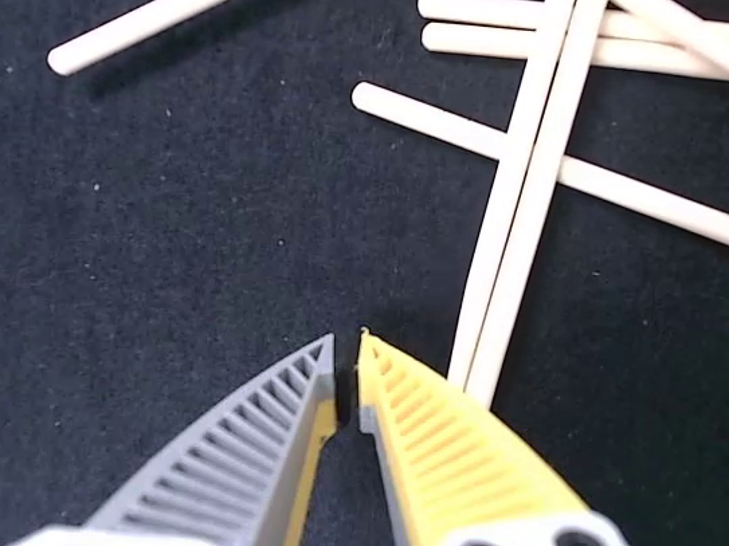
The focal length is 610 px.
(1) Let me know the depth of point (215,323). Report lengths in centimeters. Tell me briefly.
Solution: From the viewpoint of this photo, point (215,323) is 14.0 centimeters away.
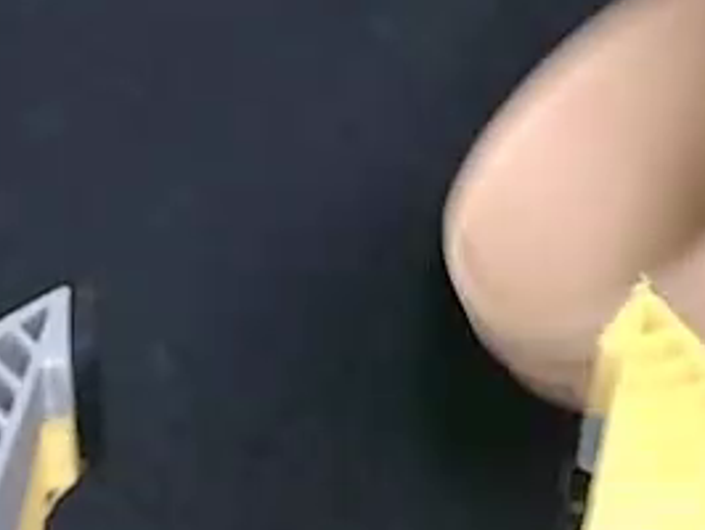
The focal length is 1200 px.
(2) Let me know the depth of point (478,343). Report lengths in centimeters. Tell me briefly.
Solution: From the viewpoint of this photo, point (478,343) is 22.5 centimeters away.
